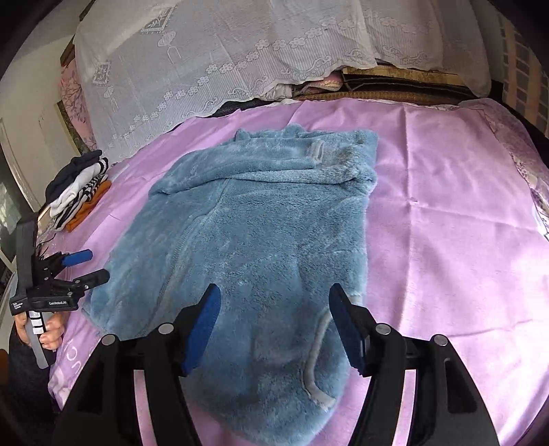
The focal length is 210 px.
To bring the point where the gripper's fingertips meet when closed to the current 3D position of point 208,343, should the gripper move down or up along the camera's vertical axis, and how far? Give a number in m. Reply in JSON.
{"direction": "down", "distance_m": 0.042}

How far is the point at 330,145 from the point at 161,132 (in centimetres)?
82.4

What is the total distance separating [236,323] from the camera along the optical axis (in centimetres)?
13.9

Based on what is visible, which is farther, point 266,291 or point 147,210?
point 147,210

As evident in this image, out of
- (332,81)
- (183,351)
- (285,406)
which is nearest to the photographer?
(183,351)

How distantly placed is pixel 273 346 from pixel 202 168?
0.926 feet

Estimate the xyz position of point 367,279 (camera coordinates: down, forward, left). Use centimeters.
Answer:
(3.5, 14.9, -7.1)

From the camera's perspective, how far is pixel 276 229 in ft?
0.648

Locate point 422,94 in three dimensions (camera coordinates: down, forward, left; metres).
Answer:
(-0.420, 0.418, -0.445)

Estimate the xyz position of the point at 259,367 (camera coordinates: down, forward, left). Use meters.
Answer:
(0.083, 0.113, 0.010)

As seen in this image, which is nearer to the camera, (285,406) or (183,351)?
(183,351)

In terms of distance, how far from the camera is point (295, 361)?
11.0 centimetres

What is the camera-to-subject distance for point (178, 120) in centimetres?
73.0

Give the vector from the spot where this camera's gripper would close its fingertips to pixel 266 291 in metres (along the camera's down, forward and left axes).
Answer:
(0.006, 0.022, 0.008)

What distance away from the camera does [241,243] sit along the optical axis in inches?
7.78

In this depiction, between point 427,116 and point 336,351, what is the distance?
452 millimetres

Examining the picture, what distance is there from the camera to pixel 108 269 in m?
0.213

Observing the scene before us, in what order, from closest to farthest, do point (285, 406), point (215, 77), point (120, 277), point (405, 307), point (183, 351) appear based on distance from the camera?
1. point (183, 351)
2. point (285, 406)
3. point (405, 307)
4. point (120, 277)
5. point (215, 77)

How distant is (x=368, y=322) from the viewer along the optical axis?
0.251 feet

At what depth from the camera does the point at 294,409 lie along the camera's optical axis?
87 millimetres

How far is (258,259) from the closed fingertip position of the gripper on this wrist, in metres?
0.050

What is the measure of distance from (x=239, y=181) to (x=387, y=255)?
209 millimetres

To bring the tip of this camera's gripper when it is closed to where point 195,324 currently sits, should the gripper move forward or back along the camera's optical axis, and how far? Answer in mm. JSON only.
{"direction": "back", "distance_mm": 50}

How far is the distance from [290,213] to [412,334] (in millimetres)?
153

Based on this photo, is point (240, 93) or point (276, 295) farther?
point (240, 93)

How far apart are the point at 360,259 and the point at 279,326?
7.6 cm

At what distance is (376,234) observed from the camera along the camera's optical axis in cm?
17.5
